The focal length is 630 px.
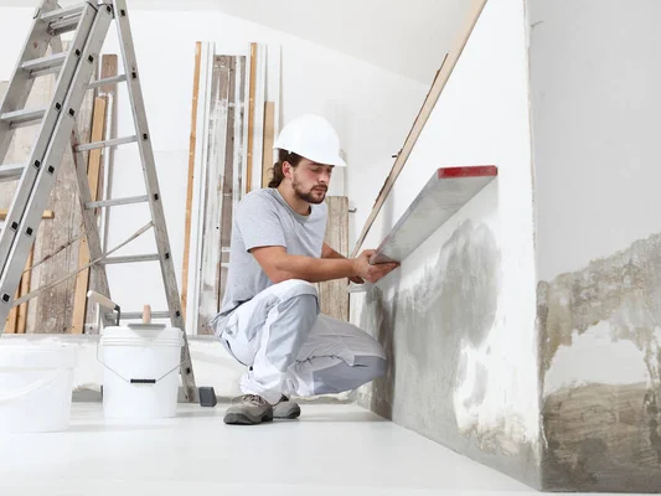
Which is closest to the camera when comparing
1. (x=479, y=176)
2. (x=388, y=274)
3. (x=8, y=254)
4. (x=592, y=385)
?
(x=592, y=385)

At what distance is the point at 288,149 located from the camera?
250 centimetres

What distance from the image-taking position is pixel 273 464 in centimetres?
124

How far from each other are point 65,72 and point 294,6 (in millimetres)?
3111

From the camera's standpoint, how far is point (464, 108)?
148 cm

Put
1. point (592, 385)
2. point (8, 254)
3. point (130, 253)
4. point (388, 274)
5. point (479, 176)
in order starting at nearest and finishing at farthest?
point (592, 385) < point (479, 176) < point (8, 254) < point (388, 274) < point (130, 253)

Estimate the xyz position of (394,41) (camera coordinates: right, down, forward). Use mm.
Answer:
(523, -1676, 5133)

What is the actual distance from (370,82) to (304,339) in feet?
12.2

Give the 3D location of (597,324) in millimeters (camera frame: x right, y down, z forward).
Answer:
(427, 122, 1019)

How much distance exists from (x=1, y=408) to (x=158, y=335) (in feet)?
2.33

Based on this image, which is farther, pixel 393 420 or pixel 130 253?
pixel 130 253

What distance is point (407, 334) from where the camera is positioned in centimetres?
216

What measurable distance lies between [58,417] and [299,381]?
3.12 ft

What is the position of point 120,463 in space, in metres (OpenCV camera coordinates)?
(-0.41, 0.42, 1.22)

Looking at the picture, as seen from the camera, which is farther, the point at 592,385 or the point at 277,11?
the point at 277,11

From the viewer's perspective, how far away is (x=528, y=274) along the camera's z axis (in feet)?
3.45

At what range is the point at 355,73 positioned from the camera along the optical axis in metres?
5.52

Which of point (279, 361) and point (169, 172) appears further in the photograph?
point (169, 172)

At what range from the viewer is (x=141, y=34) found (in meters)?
5.53

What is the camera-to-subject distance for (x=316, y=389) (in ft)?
8.20

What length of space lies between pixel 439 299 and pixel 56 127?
1655 millimetres

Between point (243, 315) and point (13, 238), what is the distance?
0.86 metres

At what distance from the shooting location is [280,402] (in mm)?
2502
